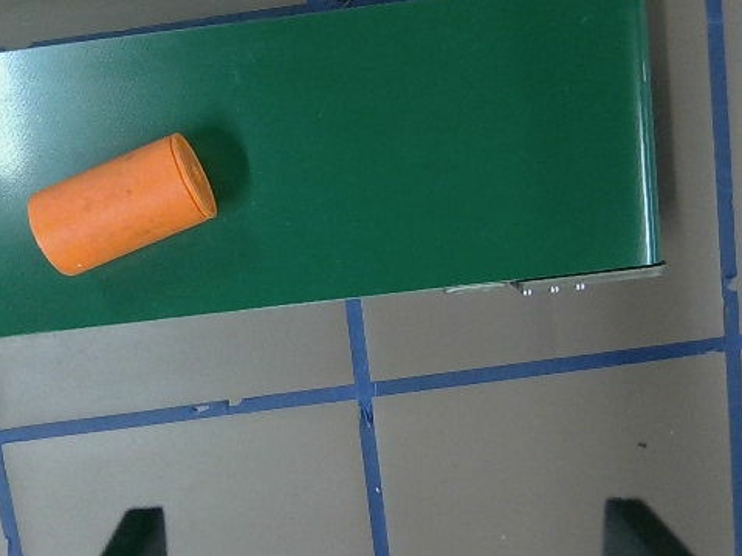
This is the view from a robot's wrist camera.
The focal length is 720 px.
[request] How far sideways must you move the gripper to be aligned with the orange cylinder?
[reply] 10.0 centimeters to the left.
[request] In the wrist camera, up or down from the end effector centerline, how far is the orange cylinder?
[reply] 6.8 centimeters up.
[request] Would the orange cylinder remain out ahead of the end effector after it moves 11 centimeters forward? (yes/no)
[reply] Yes.
